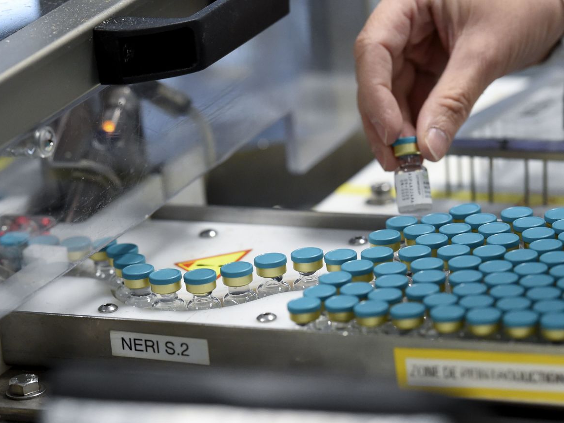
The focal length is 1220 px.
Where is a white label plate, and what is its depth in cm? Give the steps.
Position in the image: (159, 347)
Endpoints: (111, 341), (207, 353)
Span in the image = √((207 − 111)² + (353 − 341)²) = 97 px
Physical span ≈ 4.3 cm
Depth = focal length × physical span ÷ span in the image = 1220 × 4.3 ÷ 97 = 54.1 cm
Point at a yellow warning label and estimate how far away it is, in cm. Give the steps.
Position in the image: (213, 261)
Endpoints: (176, 265), (251, 249)
Span in the image = √((251 − 176)² + (265 − 249)²) = 77 px
Physical span ≈ 3.8 cm
Depth = focal length × physical span ÷ span in the image = 1220 × 3.8 ÷ 77 = 60.2 cm
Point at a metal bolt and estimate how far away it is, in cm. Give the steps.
Position in the image: (24, 387)
Endpoints: (6, 391), (43, 385)
Span in the image = √((43 − 6)² + (391 − 385)²) = 37 px
Physical span ≈ 1.7 cm
Depth = focal length × physical span ÷ span in the image = 1220 × 1.7 ÷ 37 = 56.1 cm
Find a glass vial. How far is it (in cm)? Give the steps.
Position in the image: (411, 177)
Endpoints: (405, 137), (416, 211)
Span in the image = √((416 − 405)² + (211 − 137)²) = 75 px
Physical span ≈ 3.8 cm
Depth = focal length × physical span ÷ span in the image = 1220 × 3.8 ÷ 75 = 61.8 cm
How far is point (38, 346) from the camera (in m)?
0.57
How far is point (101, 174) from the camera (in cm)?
58.1
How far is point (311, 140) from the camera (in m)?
0.82
